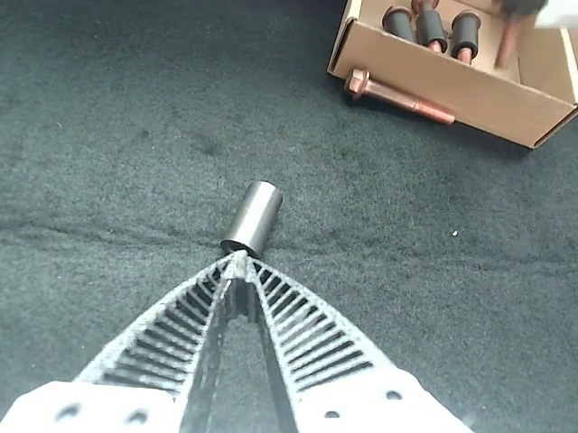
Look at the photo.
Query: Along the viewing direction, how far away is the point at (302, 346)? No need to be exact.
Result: 9 centimetres from the camera.
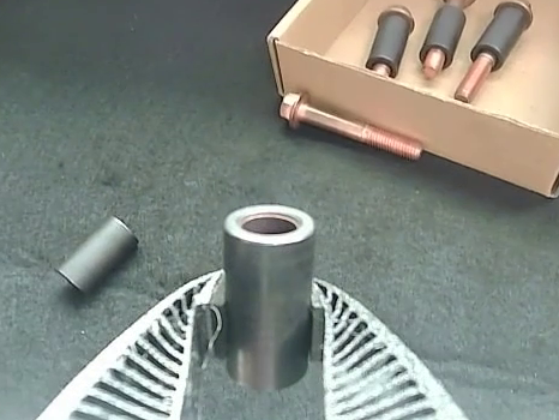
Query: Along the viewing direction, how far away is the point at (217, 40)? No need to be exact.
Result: 36 centimetres from the camera.
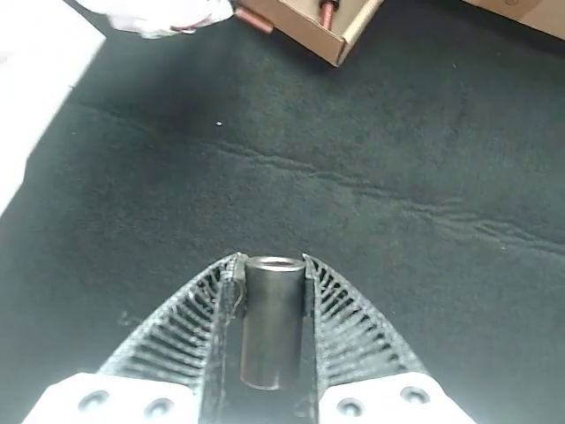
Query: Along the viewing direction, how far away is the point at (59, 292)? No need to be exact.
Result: 31 centimetres from the camera.
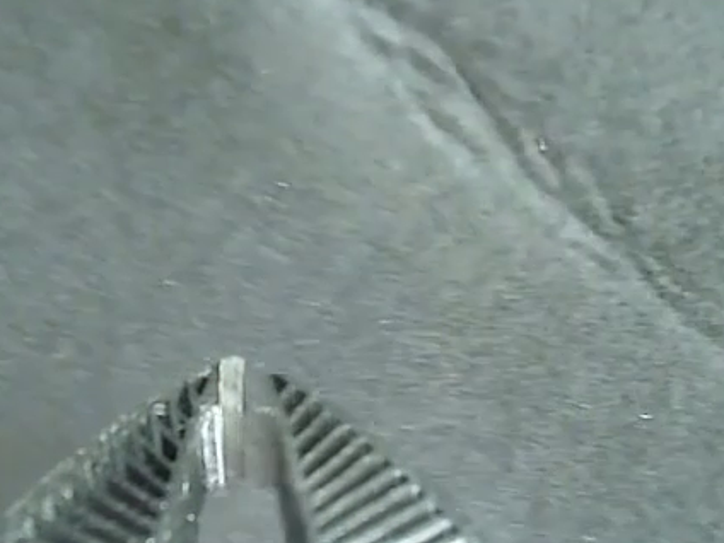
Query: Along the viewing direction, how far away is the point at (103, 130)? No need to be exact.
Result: 14 centimetres from the camera.
